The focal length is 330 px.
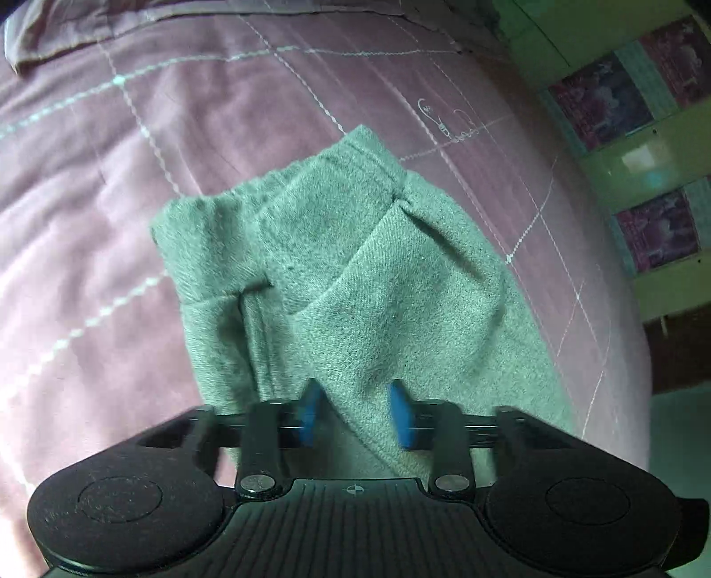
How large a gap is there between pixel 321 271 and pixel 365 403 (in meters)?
0.07

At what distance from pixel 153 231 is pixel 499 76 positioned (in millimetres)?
957

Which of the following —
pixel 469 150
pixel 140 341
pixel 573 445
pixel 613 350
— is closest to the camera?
pixel 573 445

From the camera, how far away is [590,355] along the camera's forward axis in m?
0.43

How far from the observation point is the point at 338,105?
257mm

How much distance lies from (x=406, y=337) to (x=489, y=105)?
0.52m

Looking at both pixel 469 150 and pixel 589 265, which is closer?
pixel 469 150

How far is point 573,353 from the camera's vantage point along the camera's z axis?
399 mm

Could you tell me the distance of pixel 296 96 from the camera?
9.05 inches

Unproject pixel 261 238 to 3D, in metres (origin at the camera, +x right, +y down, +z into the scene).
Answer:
(-0.044, -0.030, 0.153)

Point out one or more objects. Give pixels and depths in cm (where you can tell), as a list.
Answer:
- pink checked bedspread (111,178): 13.3 cm
- grey-green pants (356,276)

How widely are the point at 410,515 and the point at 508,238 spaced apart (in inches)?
14.85

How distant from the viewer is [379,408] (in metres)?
0.15

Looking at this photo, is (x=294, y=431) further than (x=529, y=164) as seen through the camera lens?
No

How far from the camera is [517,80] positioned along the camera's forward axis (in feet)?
2.79

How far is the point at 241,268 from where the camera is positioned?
0.474ft

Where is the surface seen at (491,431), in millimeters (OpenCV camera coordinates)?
(39, 37, 83)

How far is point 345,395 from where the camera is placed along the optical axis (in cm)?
14.7
